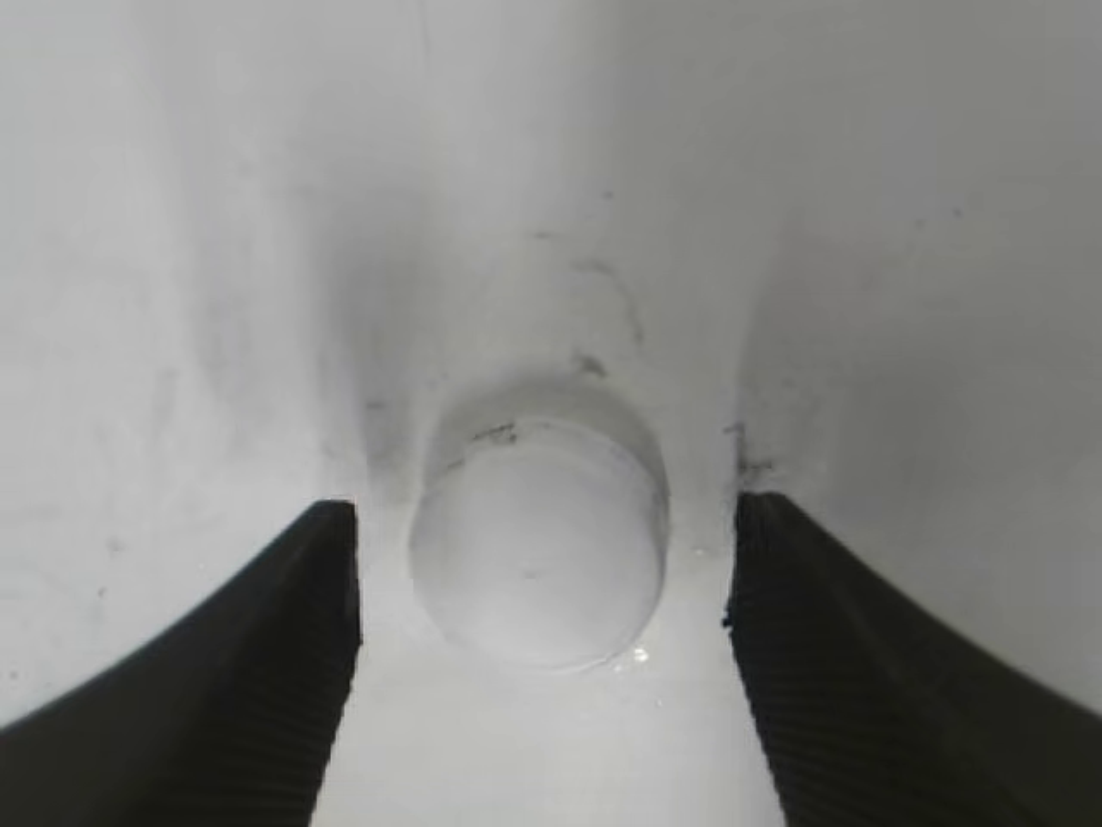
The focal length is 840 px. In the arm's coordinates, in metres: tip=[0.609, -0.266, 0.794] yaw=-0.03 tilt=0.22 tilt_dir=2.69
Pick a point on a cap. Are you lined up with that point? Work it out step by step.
Cap: pixel (538, 548)
Going straight down, the gripper lands at: (551, 545)
Error right in the image ~ -0.002 m
Error up in the image ~ 0.000 m
Image right, in the arm's axes = (cos(yaw), sin(yaw)) = (cos(-0.03), sin(-0.03)) = (1.000, -0.030)
Image up, in the arm's axes = (-sin(yaw), cos(yaw)) = (0.030, 1.000)
Move = error right * image right + error up * image up = -0.002 * (1.000, -0.030) + 0.000 * (0.030, 1.000) = (-0.002, 0.000) m
Target = tip + move = (0.609, -0.266) + (-0.002, 0.000) = (0.607, -0.266) m
Length of the move = sqrt((-0.002)**2 + 0.000**2) = 0.002 m
Lined up (within 0.02 m)? 0.002 < 0.02, so yes
